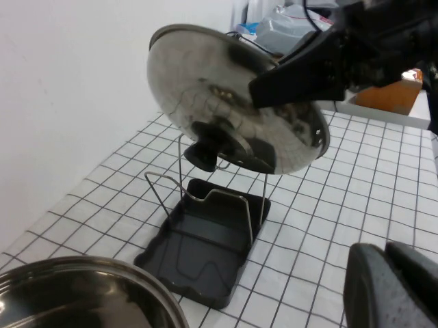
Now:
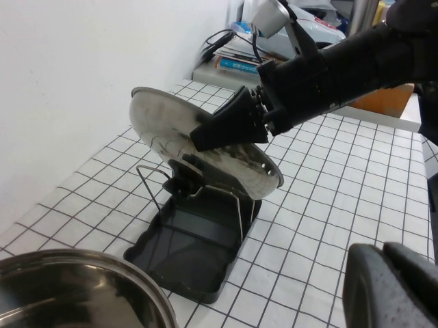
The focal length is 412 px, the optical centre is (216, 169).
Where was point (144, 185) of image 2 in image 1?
[152, 190]
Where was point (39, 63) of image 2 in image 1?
[45, 72]
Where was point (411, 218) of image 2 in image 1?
[422, 215]
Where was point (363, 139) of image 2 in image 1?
[372, 138]
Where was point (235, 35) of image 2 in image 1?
[240, 37]
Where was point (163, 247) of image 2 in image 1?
[173, 252]
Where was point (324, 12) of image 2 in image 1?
[329, 11]
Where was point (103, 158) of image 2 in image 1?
[112, 164]
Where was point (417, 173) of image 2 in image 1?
[428, 170]
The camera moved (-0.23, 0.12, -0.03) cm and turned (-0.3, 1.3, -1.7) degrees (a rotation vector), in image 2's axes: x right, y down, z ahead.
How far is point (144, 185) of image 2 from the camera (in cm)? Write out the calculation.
Match in image 1: (152, 190)
Lens distortion: small
Without the rotation = (152, 190) rotated by (0.3, -1.3, 1.7) degrees = (142, 186)
Parallax in x = 142 - 144 = -2 px, too small to triangulate
Depth ≈ 71.6 cm
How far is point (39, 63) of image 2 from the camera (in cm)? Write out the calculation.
Match in image 1: (45, 72)
Lens distortion: small
Without the rotation = (45, 72) rotated by (0.3, -1.3, 1.7) degrees = (37, 64)
Parallax in x = 37 - 39 = -2 px, too small to triangulate
Depth ≈ 57.0 cm
